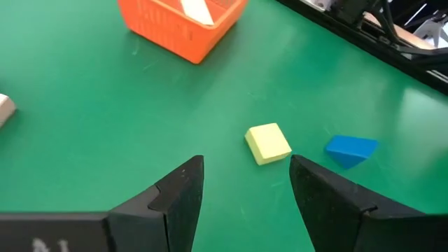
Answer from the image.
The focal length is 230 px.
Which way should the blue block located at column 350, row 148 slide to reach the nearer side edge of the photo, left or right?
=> right
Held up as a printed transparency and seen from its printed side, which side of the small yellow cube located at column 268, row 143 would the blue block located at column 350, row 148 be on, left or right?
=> right
